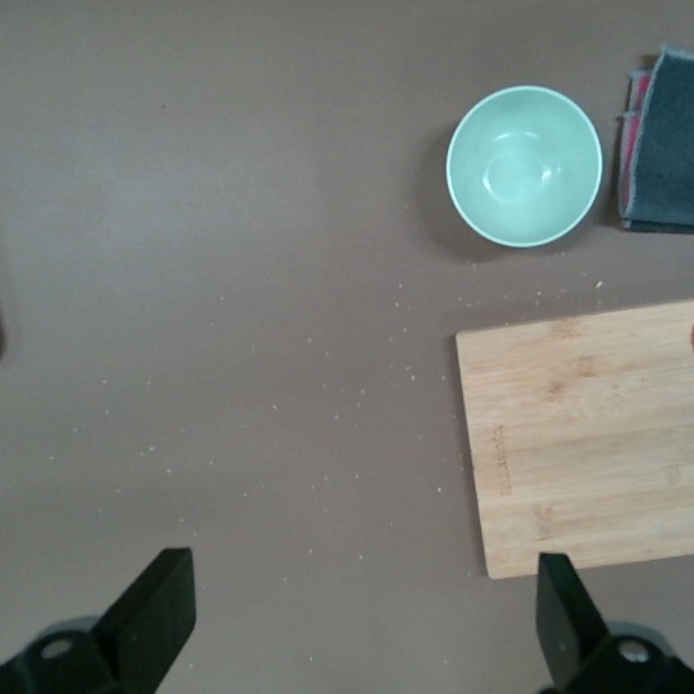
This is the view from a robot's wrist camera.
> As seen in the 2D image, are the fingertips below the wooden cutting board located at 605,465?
yes
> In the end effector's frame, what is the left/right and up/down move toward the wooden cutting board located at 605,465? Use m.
right: 0.192, down: 0.083
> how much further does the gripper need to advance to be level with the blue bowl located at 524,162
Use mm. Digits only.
343
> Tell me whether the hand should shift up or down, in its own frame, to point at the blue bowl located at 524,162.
up
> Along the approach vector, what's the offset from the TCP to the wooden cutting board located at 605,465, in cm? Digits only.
35.6
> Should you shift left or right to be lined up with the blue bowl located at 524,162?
right
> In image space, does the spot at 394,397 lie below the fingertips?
no
